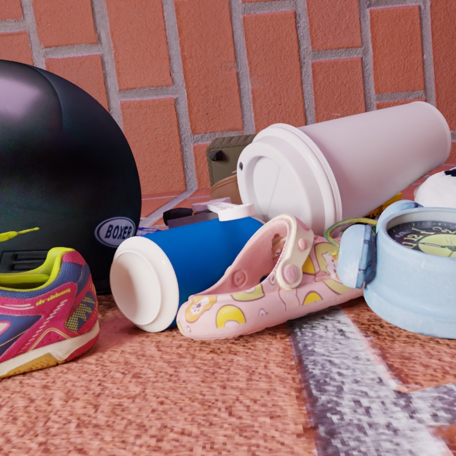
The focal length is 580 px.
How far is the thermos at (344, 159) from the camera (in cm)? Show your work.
Opposite edges: (237, 185), (450, 151)
Physical size parallel to the image plane ≈ 22.6 cm
Size in the image = √((450 − 237)² + (185 − 151)²) = 216 px
Depth = focal length × physical size / size in the image = 580 × 22.6 / 216 = 60.7 cm
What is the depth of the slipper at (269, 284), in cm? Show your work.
Opposite edges: (177, 314), (337, 260)
Physical size parallel to the image plane ≈ 13.8 cm
Size in the image = √((337 − 177)² + (314 − 260)²) = 169 px
Depth = focal length × physical size / size in the image = 580 × 13.8 / 169 = 47.4 cm
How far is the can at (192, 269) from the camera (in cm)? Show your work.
Opposite edges: (251, 216), (142, 329)
Physical size parallel to the image plane ≈ 13.9 cm
Size in the image = √((251 − 142)² + (329 − 216)²) = 157 px
Depth = focal length × physical size / size in the image = 580 × 13.9 / 157 = 51.4 cm
